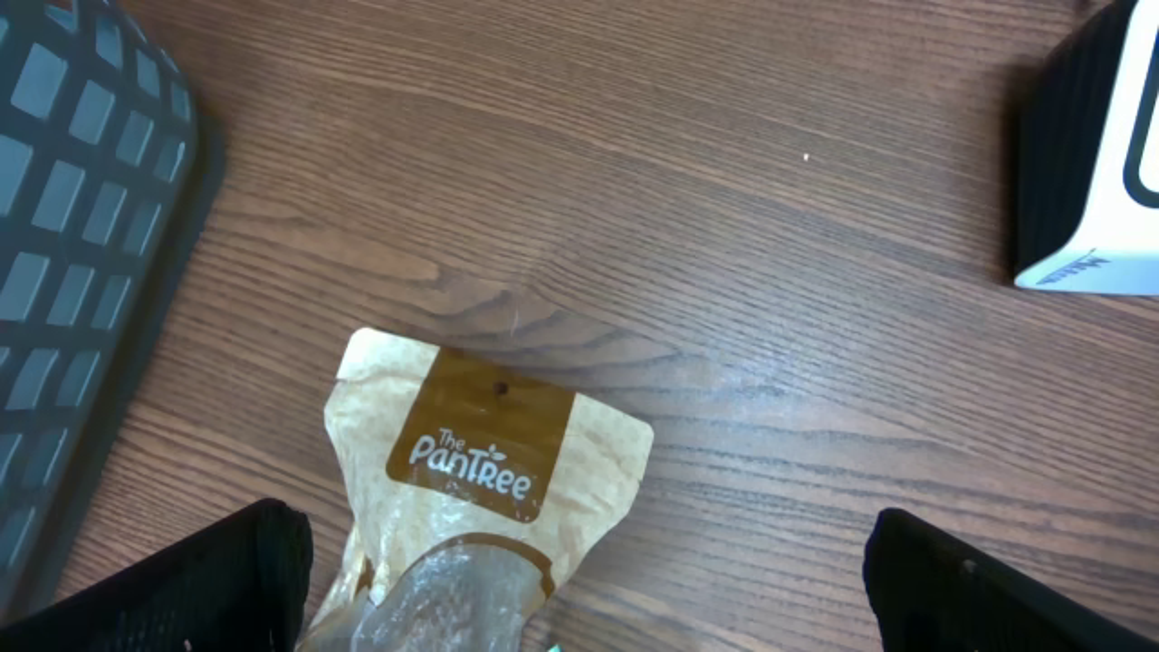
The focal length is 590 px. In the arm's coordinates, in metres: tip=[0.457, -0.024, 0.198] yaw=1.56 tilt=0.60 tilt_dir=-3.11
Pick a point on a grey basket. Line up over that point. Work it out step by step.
Grey basket: pixel (98, 111)
Where the gripper would land: (589, 457)
Offset right in the image ≈ -0.188 m
Offset up in the image ≈ 0.132 m
Image right, in the arm's axes = (cos(yaw), sin(yaw)) = (cos(1.56), sin(1.56)) = (0.011, 1.000)
Image up, in the arm's axes = (-sin(yaw), cos(yaw)) = (-1.000, 0.011)
Move = offset right * image right + offset up * image up = -0.188 * (0.011, 1.000) + 0.132 * (-1.000, 0.011) = (-0.134, -0.187) m
Target = tip + move = (0.457, -0.024) + (-0.134, -0.187) = (0.323, -0.211) m
Distance to move = sqrt((-0.134)^2 + (-0.187)^2) = 0.230 m
Already lined up (within 0.02 m)? 0.230 >= 0.02, so no
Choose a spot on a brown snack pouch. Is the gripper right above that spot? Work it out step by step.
Brown snack pouch: pixel (493, 462)
Where the gripper would land: (589, 457)
Offset right in the image ≈ -0.040 m
Offset up in the image ≈ -0.002 m
Image right, in the arm's axes = (cos(yaw), sin(yaw)) = (cos(1.56), sin(1.56)) = (0.011, 1.000)
Image up, in the arm's axes = (-sin(yaw), cos(yaw)) = (-1.000, 0.011)
Move = offset right * image right + offset up * image up = -0.040 * (0.011, 1.000) + (-0.002) * (-1.000, 0.011) = (0.002, -0.040) m
Target = tip + move = (0.457, -0.024) + (0.002, -0.040) = (0.459, -0.064) m
Distance to move = sqrt(0.002^2 + (-0.040)^2) = 0.040 m
Lined up (within 0.02 m)? 0.040 >= 0.02, so no
